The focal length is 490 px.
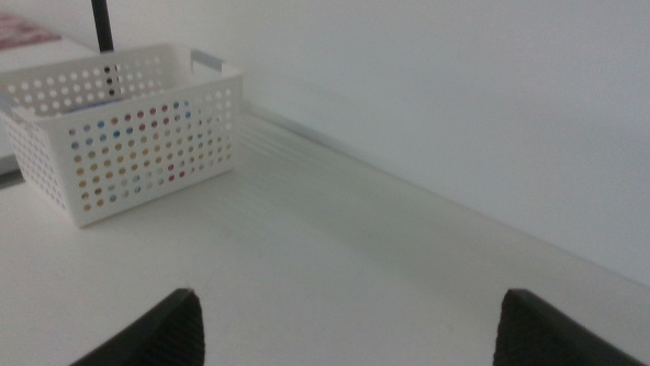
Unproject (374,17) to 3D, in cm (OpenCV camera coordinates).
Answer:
(6.6, -21.9, 66.3)

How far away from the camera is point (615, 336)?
483 mm

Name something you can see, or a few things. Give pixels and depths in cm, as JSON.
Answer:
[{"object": "far-off dustbin", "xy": [120, 134], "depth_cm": 55.6}, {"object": "dark upright bar", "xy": [101, 18], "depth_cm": 79.5}]

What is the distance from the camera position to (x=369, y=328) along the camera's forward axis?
18.53 inches

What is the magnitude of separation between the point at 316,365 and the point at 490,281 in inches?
8.91

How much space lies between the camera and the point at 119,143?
0.560 m

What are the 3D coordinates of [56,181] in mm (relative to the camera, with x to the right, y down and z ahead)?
(-293, -1, 540)

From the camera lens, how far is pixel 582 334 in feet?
0.303

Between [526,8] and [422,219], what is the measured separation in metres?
0.272

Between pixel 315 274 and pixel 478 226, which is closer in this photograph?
pixel 315 274

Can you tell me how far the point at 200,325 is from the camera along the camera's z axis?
116mm

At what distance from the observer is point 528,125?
581 millimetres

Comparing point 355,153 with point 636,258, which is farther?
point 355,153

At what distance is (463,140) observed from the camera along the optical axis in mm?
642

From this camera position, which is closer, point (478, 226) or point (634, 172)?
point (634, 172)

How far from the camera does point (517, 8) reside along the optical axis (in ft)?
1.783

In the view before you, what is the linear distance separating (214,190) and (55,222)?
19.4 cm

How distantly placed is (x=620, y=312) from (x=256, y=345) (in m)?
0.373
